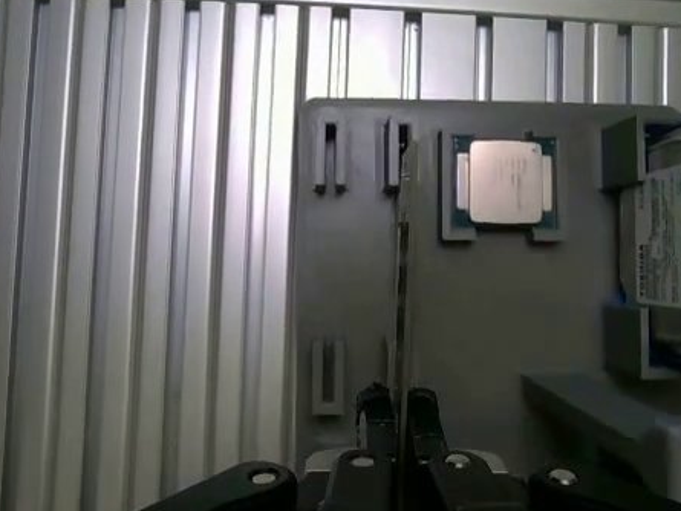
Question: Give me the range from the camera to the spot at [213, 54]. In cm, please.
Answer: around 32.1 cm

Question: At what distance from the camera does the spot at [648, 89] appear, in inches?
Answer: around 12.8 in

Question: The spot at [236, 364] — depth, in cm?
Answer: around 31.5 cm

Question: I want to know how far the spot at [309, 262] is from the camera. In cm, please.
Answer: around 30.8 cm

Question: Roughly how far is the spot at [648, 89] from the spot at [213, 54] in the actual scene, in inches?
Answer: around 9.4 in

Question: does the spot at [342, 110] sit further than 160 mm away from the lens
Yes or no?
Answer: yes

